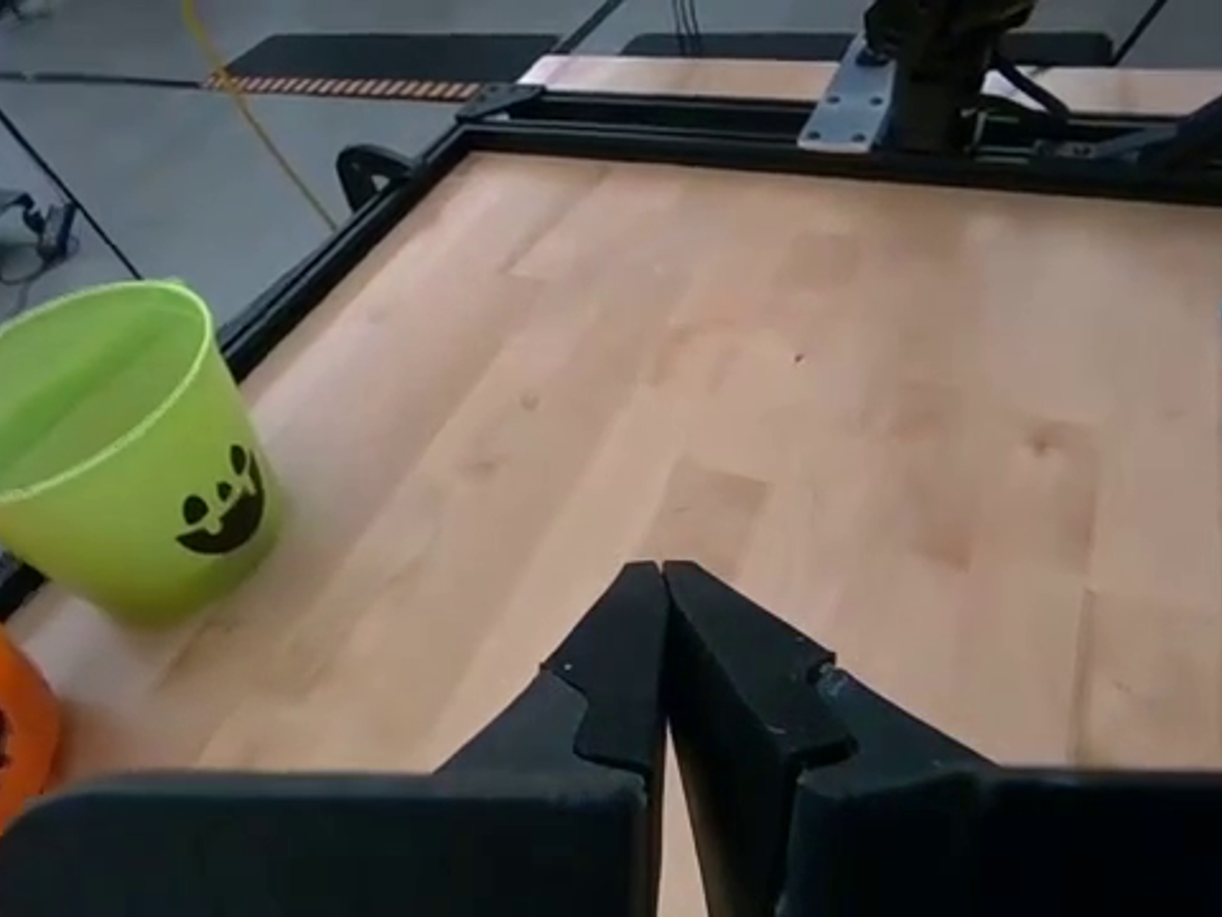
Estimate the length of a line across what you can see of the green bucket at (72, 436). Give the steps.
Real size ≈ 12.1 cm
Edges: (14, 552), (217, 348)
Size in pixels = √((217 − 14)² + (552 − 348)²) = 288 px
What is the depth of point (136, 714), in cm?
38.0
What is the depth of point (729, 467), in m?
0.420
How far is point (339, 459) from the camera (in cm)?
47.5
